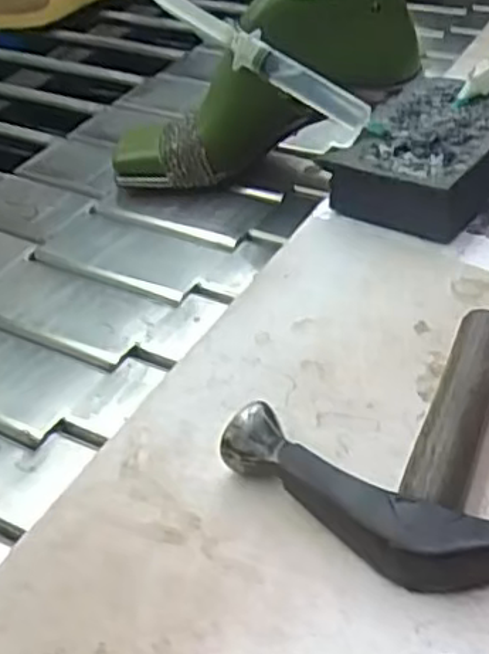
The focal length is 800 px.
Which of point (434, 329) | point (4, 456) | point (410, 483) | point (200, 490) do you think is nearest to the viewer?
point (410, 483)

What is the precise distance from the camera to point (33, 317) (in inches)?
20.07

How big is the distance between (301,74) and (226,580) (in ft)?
0.961

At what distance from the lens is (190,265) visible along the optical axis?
0.535 metres

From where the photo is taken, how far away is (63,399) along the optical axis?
0.449 m

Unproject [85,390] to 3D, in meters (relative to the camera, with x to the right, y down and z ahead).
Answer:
(-0.088, 0.036, 0.453)

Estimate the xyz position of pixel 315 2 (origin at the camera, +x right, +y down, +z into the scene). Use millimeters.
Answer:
(48, -215, 536)

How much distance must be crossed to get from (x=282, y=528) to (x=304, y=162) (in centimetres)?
38.4

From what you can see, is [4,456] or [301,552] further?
[4,456]

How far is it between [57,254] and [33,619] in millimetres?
318

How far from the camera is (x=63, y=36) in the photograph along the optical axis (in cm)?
89.4

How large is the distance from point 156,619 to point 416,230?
254mm

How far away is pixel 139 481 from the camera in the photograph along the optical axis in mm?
329

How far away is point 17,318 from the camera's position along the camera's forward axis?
1.679ft

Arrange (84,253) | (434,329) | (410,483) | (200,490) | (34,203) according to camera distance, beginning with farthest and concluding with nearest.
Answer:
(34,203) → (84,253) → (434,329) → (200,490) → (410,483)

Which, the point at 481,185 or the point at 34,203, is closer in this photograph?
the point at 481,185

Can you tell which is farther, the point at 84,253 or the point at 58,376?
the point at 84,253

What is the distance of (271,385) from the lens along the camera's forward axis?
0.361 meters

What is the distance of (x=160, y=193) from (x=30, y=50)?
0.377 metres

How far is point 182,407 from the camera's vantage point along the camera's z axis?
14.03 inches

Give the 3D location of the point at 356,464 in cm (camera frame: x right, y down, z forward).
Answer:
(4.6, 5.7, 32.4)

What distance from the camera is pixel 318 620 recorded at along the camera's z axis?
27.4 centimetres

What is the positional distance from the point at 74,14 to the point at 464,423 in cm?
76.7
